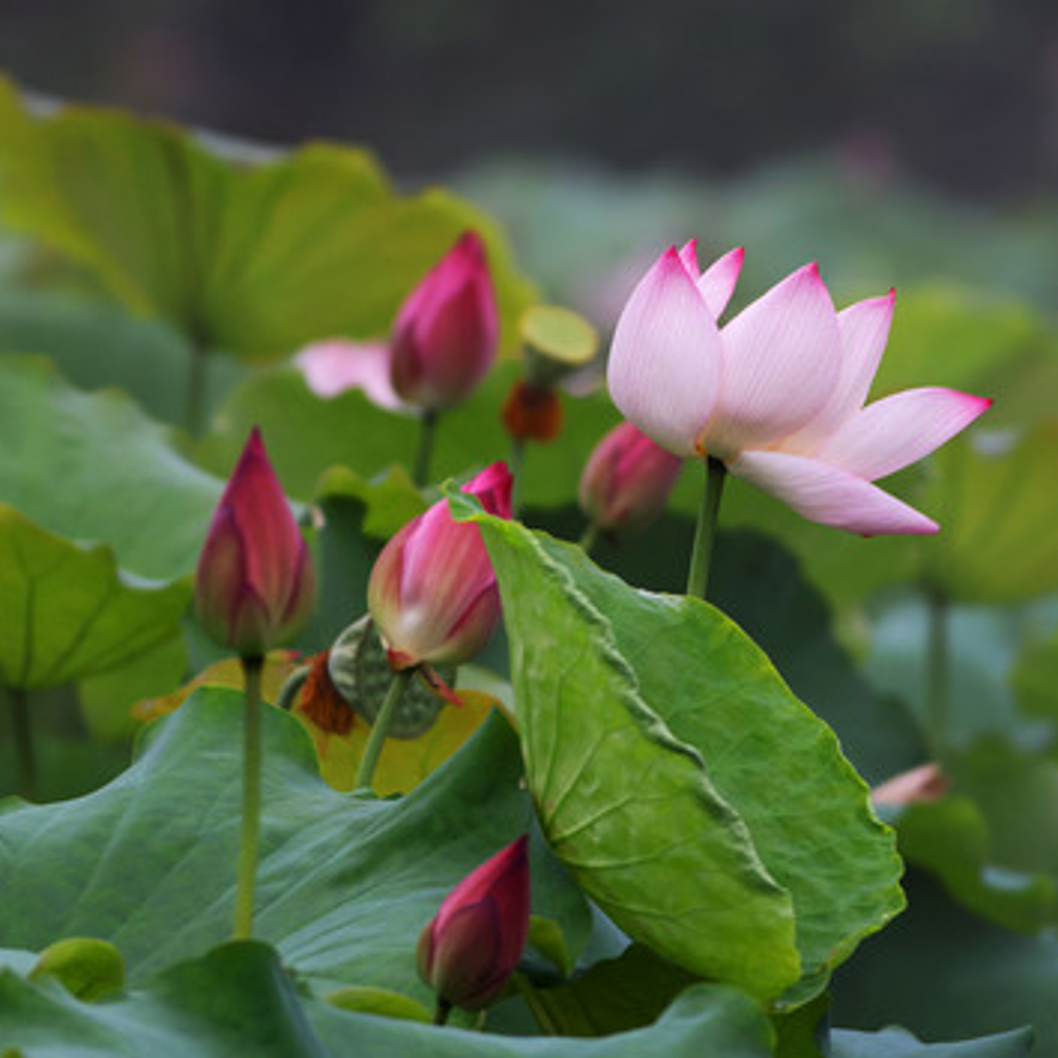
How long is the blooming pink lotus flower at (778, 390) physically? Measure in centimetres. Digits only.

18

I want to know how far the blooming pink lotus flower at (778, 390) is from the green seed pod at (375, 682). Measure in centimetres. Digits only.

24

